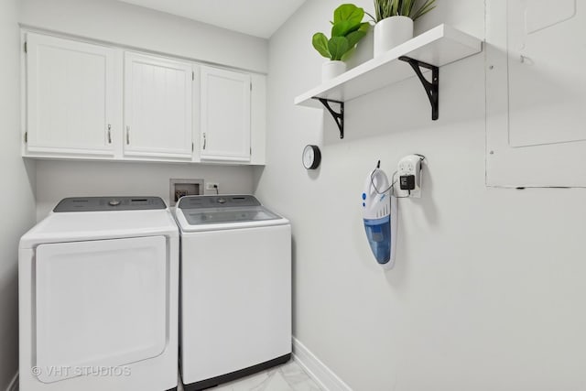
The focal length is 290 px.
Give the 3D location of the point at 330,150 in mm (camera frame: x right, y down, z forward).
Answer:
(227, -269, 1743)

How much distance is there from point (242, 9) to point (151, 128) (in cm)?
108

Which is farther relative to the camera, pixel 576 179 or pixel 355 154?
pixel 355 154

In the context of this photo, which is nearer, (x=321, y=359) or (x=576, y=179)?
(x=576, y=179)

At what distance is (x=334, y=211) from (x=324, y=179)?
8.3 inches

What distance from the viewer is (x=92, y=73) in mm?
1944

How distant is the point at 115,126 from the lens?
6.62 feet

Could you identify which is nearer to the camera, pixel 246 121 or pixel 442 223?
pixel 442 223

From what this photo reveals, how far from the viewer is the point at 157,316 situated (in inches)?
65.2

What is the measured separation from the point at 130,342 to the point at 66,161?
55.6 inches

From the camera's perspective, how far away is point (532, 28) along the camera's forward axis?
0.87m

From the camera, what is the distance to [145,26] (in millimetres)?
2068

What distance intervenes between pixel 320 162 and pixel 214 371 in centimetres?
144

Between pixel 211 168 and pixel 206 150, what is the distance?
1.09ft

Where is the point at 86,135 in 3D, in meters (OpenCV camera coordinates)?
(-1.38, -0.40, 1.94)

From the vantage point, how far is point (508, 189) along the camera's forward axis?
926 mm

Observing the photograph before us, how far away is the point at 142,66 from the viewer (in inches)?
81.7

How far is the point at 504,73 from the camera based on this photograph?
93cm

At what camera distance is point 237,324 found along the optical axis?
185 cm

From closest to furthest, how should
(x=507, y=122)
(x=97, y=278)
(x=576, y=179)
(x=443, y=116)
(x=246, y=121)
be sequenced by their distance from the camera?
1. (x=576, y=179)
2. (x=507, y=122)
3. (x=443, y=116)
4. (x=97, y=278)
5. (x=246, y=121)

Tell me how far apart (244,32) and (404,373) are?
2548 mm

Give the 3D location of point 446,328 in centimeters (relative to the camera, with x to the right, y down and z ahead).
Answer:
(59, 51, 112)

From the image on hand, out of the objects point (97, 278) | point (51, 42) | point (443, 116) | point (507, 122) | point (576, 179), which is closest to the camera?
point (576, 179)
